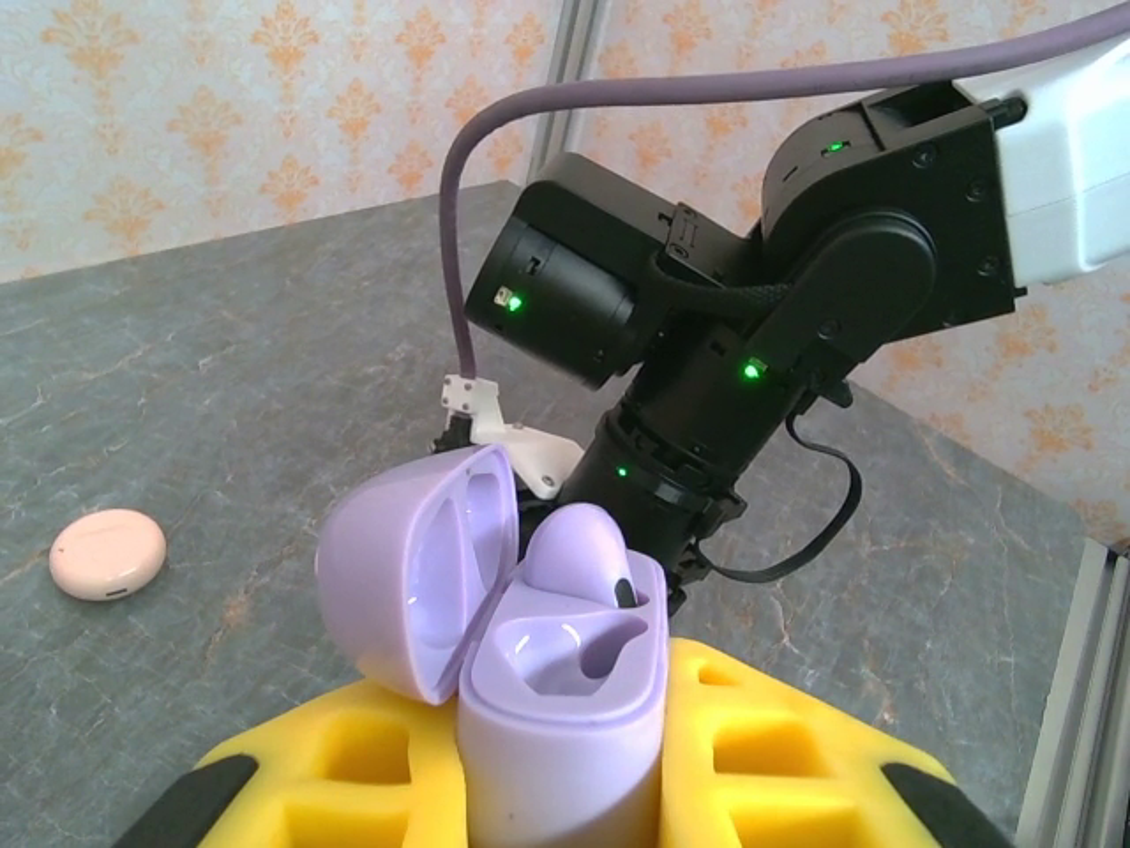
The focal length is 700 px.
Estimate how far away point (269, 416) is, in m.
0.460
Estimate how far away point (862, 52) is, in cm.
61.6
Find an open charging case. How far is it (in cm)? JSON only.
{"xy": [565, 709], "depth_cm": 6.1}
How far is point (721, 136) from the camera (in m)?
0.730
